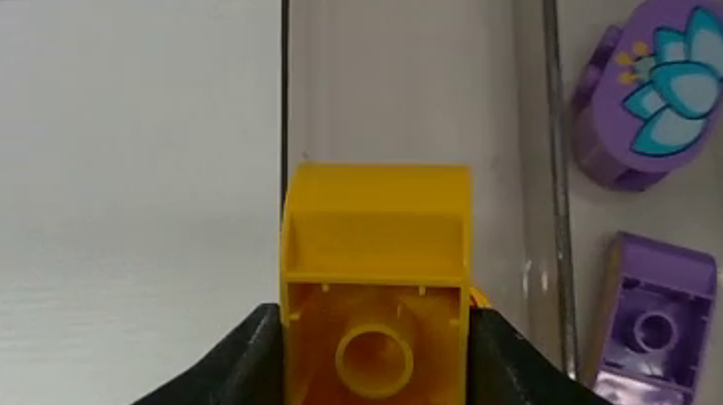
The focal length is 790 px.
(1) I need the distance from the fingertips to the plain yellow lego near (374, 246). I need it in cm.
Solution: That's about 2.4 cm.
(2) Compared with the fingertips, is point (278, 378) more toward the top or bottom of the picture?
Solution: Point (278, 378) is nearer the bottom of the picture than the fingertips.
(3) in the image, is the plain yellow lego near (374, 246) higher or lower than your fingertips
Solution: In the image, the plain yellow lego near (374, 246) appears higher than the fingertips.
